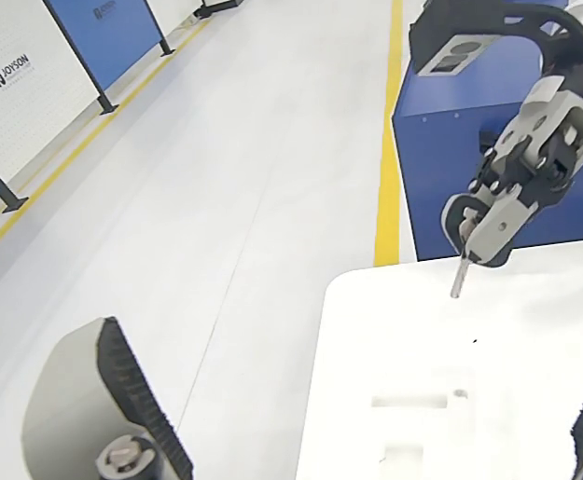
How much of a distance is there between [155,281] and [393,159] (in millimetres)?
1276

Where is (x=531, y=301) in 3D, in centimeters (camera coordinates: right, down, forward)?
(35.5, 8.4, 61.7)

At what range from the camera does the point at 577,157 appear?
0.277 m

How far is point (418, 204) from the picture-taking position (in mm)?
802

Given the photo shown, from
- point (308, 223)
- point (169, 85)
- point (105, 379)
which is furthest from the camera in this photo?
point (169, 85)

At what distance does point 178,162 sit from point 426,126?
2544 millimetres

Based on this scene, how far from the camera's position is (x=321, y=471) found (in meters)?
0.487

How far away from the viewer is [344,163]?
7.995 ft

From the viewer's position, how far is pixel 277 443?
126.1 centimetres

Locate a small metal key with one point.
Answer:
(459,279)

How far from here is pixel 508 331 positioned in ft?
1.932

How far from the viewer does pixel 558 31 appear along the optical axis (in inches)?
11.64

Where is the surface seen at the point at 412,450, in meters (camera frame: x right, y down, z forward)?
(0.135, 0.239, 0.469)

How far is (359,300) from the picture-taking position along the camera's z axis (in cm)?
74.0

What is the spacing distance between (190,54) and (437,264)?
15.885 feet

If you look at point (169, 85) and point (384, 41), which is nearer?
point (384, 41)

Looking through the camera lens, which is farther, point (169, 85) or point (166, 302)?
point (169, 85)

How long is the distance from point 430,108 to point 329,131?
2.097 metres
